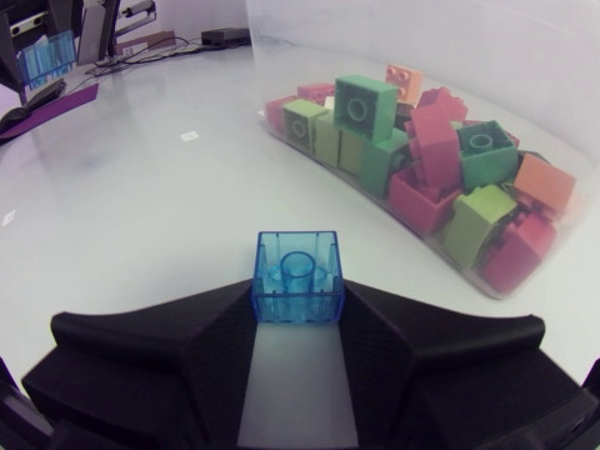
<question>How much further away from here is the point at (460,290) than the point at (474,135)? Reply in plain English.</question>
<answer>Roughly 3.0 centimeters farther from the camera.</answer>
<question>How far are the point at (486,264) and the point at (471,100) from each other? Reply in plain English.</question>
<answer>Estimated: 7.1 centimeters.</answer>
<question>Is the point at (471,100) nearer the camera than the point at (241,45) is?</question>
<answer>Yes</answer>
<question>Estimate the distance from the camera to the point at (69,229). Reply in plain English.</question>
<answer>14.6 centimeters, roughly.</answer>
